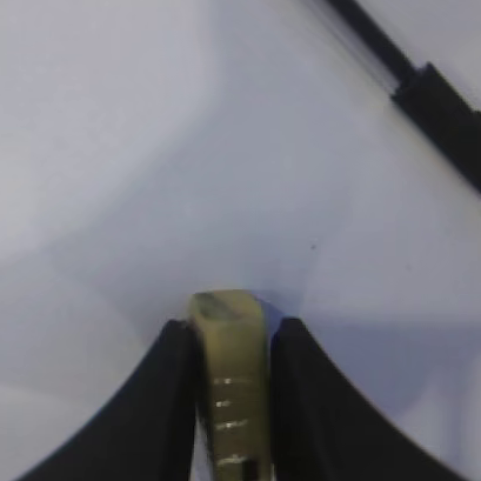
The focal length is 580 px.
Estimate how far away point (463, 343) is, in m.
0.133
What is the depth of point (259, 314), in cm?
10.7
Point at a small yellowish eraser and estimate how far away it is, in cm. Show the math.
Location: (231, 402)
Edge pixels: (206, 393), (268, 384)
Apparent size = sqrt((268 - 206)^2 + (393 - 384)^2) = 63 px
Physical size ≈ 1.1 cm
Distance from the camera = focal length * physical size / apparent size = 580 * 1.1 / 63 = 10.1 cm
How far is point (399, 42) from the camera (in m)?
0.123
